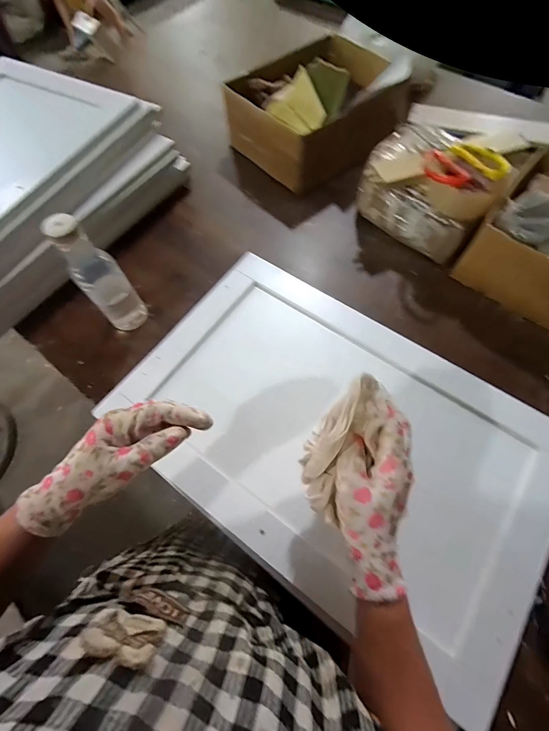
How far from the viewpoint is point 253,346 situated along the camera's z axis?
511 mm

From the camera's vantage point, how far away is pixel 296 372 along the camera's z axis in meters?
0.50

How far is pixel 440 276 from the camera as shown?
599 millimetres

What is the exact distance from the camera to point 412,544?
407mm

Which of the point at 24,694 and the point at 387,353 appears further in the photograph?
the point at 387,353

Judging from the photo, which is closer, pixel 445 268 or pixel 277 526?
pixel 277 526

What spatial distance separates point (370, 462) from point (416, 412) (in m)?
0.21

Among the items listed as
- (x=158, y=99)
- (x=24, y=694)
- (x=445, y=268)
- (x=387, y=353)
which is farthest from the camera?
(x=158, y=99)

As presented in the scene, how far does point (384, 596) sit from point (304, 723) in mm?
100

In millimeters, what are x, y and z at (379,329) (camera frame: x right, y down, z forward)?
(164, -56, 515)

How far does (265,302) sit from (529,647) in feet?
1.81

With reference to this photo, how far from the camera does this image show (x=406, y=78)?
0.62 metres

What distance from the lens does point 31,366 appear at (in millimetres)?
1417

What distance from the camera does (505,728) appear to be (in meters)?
0.36

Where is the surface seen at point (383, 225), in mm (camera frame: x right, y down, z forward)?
(207, -268, 627)

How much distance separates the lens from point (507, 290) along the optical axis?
557mm

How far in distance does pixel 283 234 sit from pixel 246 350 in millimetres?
274

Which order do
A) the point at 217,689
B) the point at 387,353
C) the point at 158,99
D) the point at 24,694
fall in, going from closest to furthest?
the point at 24,694 → the point at 217,689 → the point at 387,353 → the point at 158,99

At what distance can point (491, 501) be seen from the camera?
398mm

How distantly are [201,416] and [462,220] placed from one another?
0.51 m

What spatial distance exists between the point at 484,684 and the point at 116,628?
1.193 ft

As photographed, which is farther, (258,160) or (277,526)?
(258,160)

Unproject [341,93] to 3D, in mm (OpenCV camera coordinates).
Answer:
(139, -565, 683)
